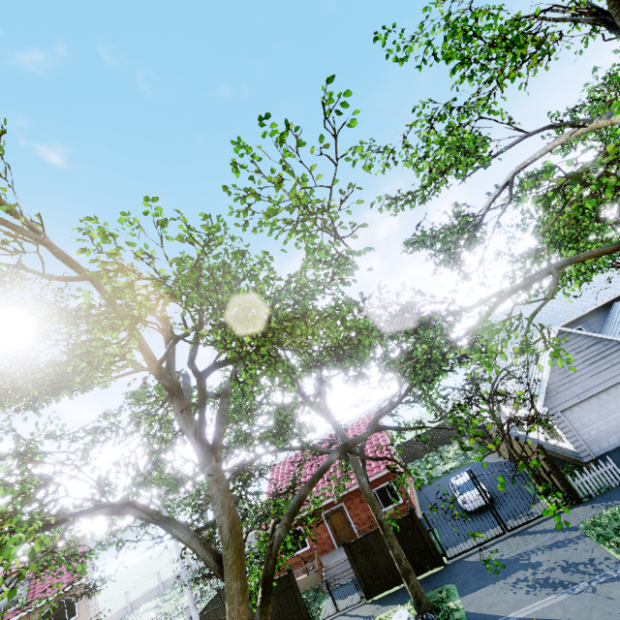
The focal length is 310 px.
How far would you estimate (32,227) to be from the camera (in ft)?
20.2

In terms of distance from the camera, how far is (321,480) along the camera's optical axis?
22391 mm

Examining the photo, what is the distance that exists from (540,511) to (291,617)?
12.9 m

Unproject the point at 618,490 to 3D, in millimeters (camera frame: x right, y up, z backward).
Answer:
(13118, -7681, -13180)

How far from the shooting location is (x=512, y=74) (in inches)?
269

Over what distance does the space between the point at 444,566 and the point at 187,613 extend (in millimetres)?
16167

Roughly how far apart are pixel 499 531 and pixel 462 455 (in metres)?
15.2

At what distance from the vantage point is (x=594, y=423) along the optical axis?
1584 centimetres

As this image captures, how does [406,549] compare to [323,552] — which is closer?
[406,549]

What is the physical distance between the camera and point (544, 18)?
6633 millimetres

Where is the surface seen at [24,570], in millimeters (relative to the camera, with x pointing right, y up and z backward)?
(-3563, -3248, -3871)

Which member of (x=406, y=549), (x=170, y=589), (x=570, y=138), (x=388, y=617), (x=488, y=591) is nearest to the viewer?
(x=570, y=138)

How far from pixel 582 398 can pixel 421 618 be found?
1296 centimetres

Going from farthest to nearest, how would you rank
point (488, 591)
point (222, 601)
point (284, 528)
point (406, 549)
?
point (222, 601) → point (406, 549) → point (488, 591) → point (284, 528)

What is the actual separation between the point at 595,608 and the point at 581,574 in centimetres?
152

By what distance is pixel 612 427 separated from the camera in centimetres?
1561

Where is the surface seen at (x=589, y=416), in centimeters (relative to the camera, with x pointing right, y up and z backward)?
(1440, -546, -1597)

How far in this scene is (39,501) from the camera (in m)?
4.75

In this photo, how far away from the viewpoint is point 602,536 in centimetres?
1134

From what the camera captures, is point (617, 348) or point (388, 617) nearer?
point (388, 617)

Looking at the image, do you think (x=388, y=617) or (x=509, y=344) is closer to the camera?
(x=388, y=617)

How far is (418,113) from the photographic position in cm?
819

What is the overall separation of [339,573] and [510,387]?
626 inches
